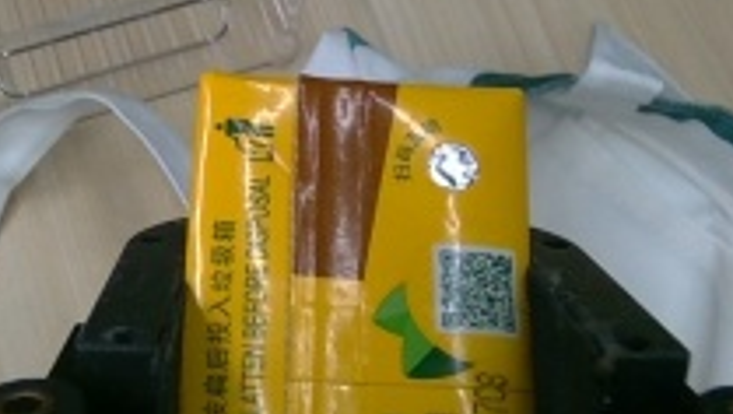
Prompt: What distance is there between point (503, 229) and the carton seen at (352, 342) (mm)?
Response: Approx. 19 mm

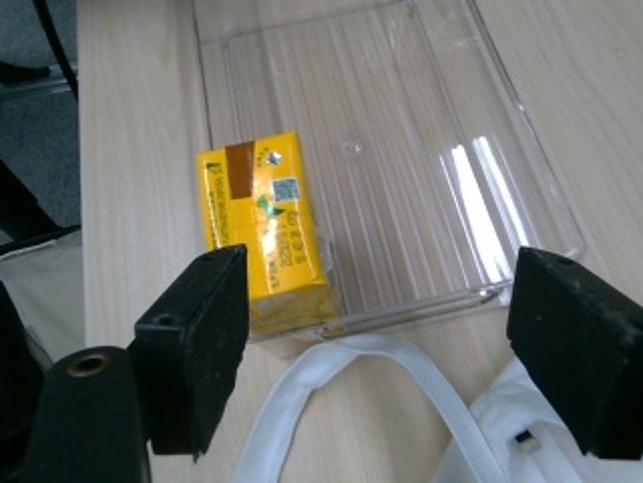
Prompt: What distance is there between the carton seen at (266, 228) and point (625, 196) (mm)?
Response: Approx. 242 mm

